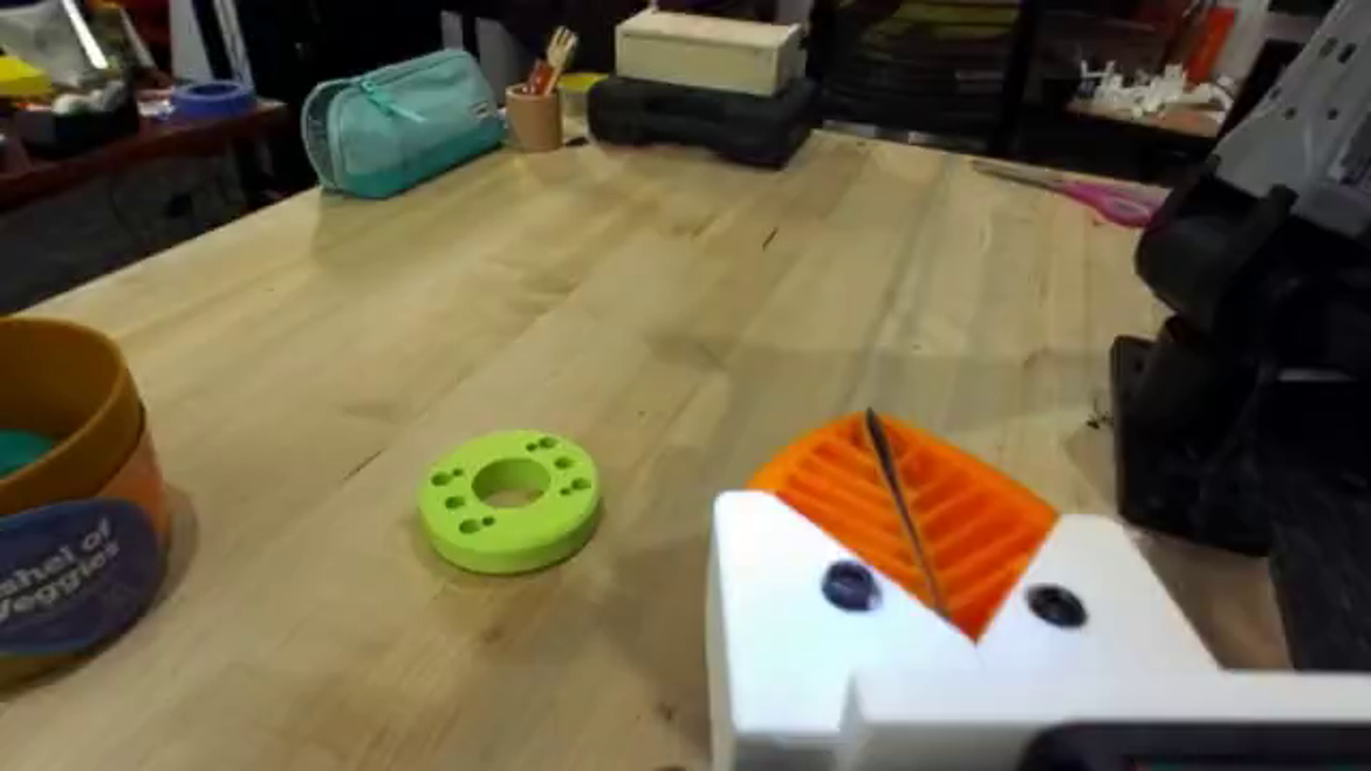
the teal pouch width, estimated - 11.4 cm
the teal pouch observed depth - 73.0 cm
